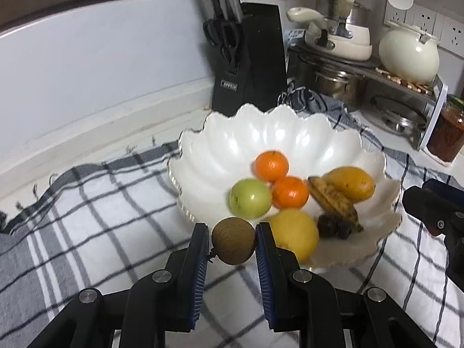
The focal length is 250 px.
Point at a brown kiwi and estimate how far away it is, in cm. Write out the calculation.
Pixel: (233, 236)
Endpoints: (233, 217), (233, 265)
Apparent size = 265 - 217 = 48 px
Physical size ≈ 2.3 cm
Depth = focal length * physical size / apparent size = 250 * 2.3 / 48 = 12.0 cm
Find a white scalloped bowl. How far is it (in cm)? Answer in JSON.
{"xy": [217, 156], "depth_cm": 35.5}
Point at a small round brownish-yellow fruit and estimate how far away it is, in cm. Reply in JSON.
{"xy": [295, 232], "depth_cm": 21.3}
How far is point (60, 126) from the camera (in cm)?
34.7
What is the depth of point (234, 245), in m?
0.111
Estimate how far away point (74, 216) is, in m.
0.285
